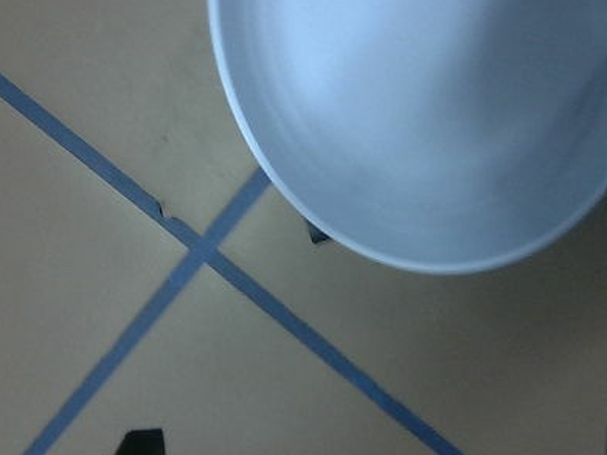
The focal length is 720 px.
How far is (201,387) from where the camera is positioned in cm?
40.5

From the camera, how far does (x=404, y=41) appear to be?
1.017ft

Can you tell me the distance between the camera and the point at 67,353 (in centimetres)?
40.7

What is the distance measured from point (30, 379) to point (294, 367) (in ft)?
0.491

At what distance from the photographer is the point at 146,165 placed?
0.367 meters

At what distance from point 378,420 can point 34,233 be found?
209 millimetres

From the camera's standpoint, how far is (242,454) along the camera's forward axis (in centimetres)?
41.5

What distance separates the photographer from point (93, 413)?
1.370ft

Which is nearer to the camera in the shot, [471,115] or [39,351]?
[471,115]

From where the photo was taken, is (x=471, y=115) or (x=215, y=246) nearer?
(x=471, y=115)

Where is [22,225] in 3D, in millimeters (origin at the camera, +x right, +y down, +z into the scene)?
(-148, -1, 385)

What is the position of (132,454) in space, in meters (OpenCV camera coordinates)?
(-0.031, 0.042, 0.137)

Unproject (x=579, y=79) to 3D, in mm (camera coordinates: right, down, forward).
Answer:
(118, -63, 302)

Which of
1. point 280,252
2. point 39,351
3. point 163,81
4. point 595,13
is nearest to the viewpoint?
point 595,13

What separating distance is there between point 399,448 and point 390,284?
0.096m

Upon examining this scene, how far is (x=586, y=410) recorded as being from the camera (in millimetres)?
383

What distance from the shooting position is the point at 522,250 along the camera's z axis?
0.961ft

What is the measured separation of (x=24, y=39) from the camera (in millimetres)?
353

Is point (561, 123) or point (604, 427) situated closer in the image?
point (561, 123)

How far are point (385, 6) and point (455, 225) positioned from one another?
0.326 feet

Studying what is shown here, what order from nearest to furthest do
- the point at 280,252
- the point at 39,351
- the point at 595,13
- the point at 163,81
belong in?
1. the point at 595,13
2. the point at 163,81
3. the point at 280,252
4. the point at 39,351

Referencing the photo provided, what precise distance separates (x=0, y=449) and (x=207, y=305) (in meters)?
0.157

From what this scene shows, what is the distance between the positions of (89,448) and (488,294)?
9.52 inches
